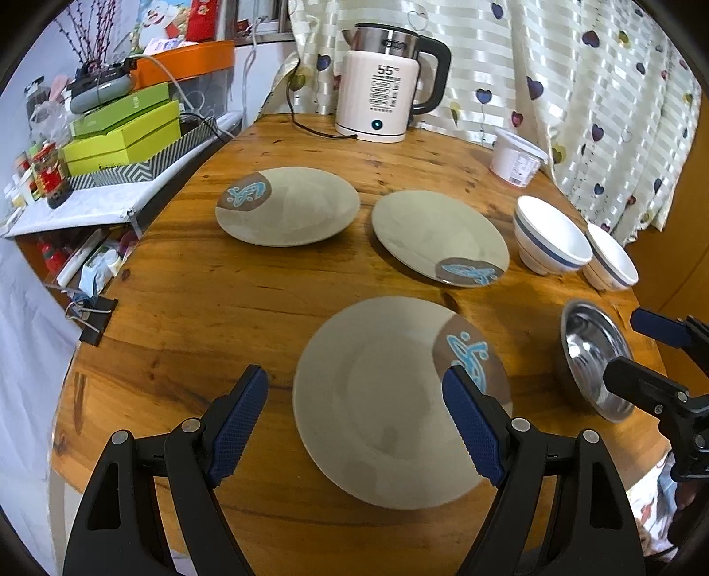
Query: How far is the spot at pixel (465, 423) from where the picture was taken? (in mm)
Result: 88 mm, roughly.
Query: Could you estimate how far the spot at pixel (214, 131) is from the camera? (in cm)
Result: The depth is 42.3 cm.
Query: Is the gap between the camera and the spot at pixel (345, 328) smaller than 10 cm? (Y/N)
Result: N
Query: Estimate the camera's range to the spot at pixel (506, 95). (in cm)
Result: Roughly 49.0 cm from the viewpoint.
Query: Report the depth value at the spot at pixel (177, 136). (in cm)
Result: It's 38.0 cm away.
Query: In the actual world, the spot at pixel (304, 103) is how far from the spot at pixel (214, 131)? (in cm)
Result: Approximately 26.0 cm.
